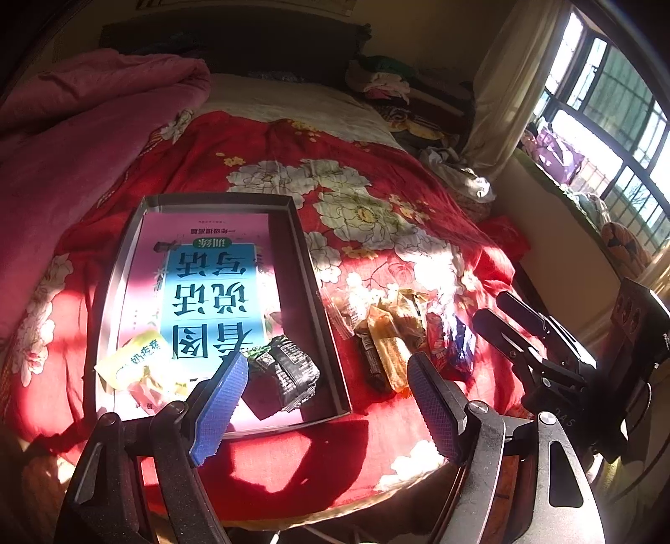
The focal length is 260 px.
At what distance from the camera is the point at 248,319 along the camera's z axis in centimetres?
25.6

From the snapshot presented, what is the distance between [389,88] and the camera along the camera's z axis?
1.272 m

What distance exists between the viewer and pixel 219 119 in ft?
1.700

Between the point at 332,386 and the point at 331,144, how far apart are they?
58.0cm

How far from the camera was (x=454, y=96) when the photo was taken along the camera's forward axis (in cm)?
134.6

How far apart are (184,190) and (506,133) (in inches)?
73.82

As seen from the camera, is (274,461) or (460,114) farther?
(460,114)

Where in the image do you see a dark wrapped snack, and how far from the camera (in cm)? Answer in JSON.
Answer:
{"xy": [289, 372], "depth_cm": 21.0}

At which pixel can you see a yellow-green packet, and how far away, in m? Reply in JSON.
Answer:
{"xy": [138, 359], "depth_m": 0.173}

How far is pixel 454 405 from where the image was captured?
76 mm

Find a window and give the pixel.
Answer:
(606, 104)

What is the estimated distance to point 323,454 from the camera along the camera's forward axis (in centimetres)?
19.9

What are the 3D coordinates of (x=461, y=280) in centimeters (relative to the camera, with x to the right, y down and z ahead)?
(22.9, -1.1, 41.1)

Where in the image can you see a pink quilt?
[75,138]

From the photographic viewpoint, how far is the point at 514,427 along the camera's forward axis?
0.065 m

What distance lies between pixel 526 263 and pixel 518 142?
0.885 meters

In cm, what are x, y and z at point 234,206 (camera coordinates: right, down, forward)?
(-13.5, -11.4, 33.6)

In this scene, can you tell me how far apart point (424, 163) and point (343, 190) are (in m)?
1.237

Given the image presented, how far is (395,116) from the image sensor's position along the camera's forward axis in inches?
52.63

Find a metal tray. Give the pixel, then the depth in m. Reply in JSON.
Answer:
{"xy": [302, 260], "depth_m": 0.320}

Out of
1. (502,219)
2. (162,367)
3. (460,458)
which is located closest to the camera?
(460,458)

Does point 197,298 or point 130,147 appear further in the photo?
point 130,147
